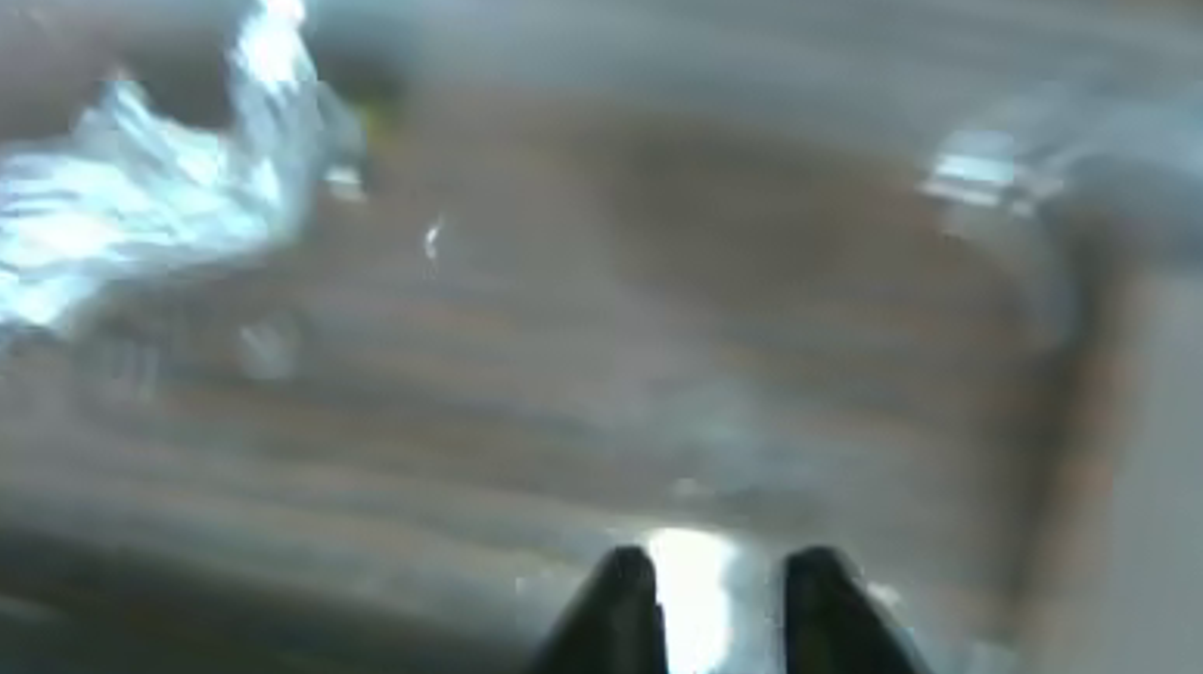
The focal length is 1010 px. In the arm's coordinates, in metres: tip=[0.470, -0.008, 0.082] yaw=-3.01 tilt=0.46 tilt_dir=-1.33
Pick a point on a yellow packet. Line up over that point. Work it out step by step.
Yellow packet: pixel (32, 246)
Where the gripper would land: (743, 423)
Error right in the picture: about -0.138 m
Error up in the picture: about 0.032 m
Picture right, in the arm's axes = (cos(yaw), sin(yaw)) = (cos(-3.01), sin(-3.01)) = (-0.991, -0.131)
Picture up, in the arm's axes = (-sin(yaw), cos(yaw)) = (0.131, -0.991)
Move = error right * picture right + error up * picture up = -0.138 * (-0.991, -0.131) + 0.032 * (0.131, -0.991) = (0.141, -0.014) m
New position = tip + move = (0.470, -0.008) + (0.141, -0.014) = (0.611, -0.022) m
Distance to move = sqrt(0.141^2 + (-0.014)^2) = 0.142 m
Lined up before the move (within 0.02 m)? 0.142 >= 0.02, so no
